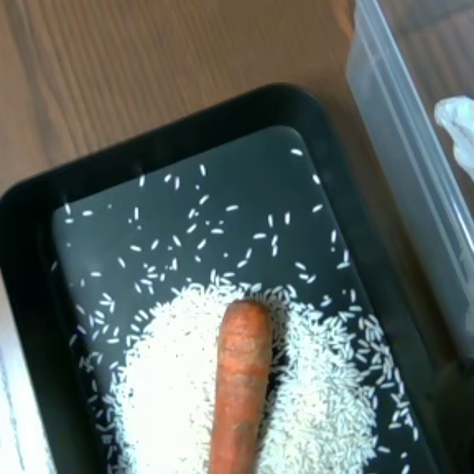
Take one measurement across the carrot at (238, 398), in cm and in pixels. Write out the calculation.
Real size ~ 2.5 cm
Endpoints: (215, 397), (264, 401)
Size in the image = sqrt((264 - 215)**2 + (401 - 397)**2) = 49 px
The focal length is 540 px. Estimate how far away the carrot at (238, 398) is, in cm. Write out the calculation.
Distance = focal length * real size / size in the image = 540 * 2.5 / 49 = 27.6 cm
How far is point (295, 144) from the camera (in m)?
0.306
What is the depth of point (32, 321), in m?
0.286
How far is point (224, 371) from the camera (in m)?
0.270
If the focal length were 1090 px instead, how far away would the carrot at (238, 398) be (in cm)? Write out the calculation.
Distance = focal length * real size / size in the image = 1090 * 2.5 / 49 = 55.6 cm
